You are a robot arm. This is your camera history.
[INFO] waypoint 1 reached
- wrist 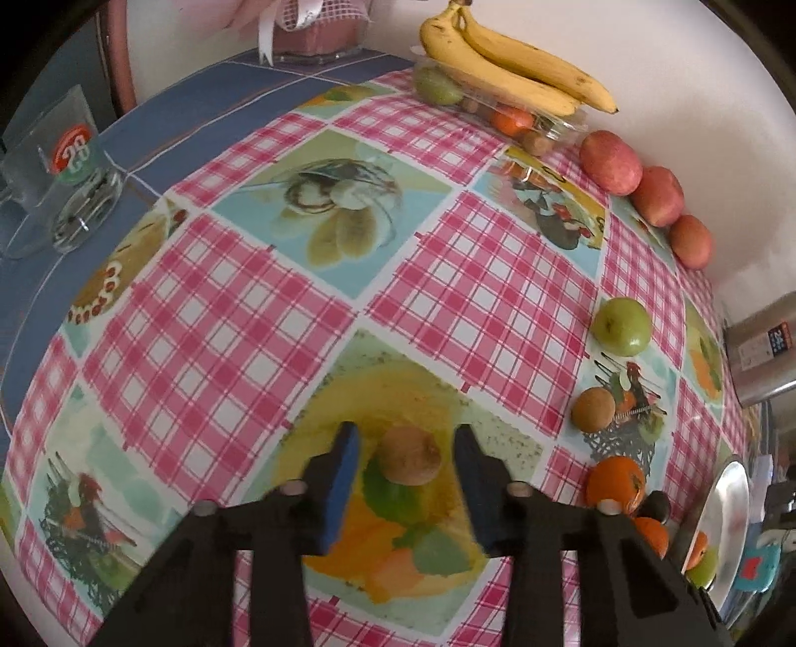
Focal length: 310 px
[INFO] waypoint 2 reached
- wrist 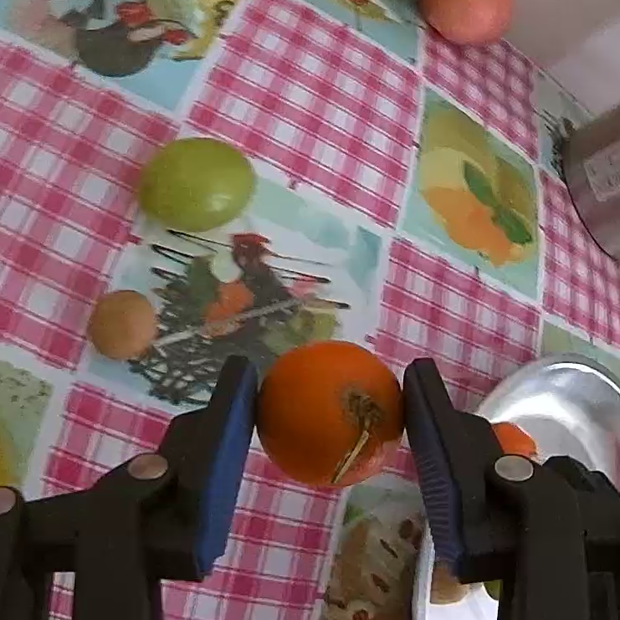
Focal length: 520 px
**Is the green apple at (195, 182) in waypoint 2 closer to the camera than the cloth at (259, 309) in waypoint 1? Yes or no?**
No

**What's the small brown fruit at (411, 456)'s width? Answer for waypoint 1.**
2.7cm

